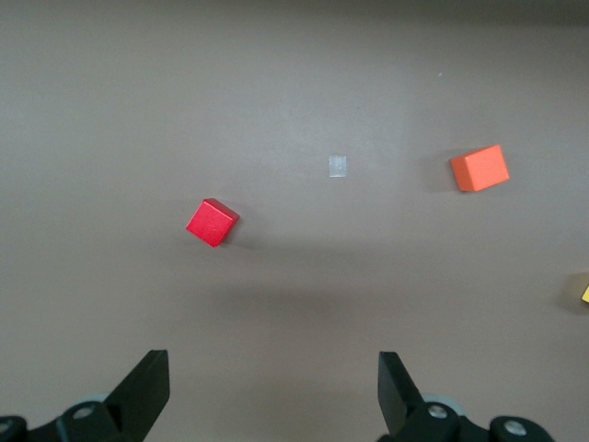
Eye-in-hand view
The displacement from the fingertips to the orange-red cube in the end-effector frame is 0.251 m to the right, 0.109 m up and 0.318 m forward.
As shown by the wrist cam, the gripper reaches the red block in aim by moving up.
In camera coordinates, the red block has a depth of 0.477 m.
I need to move sideways to line up with the red block, and the move is 0.104 m to the left.
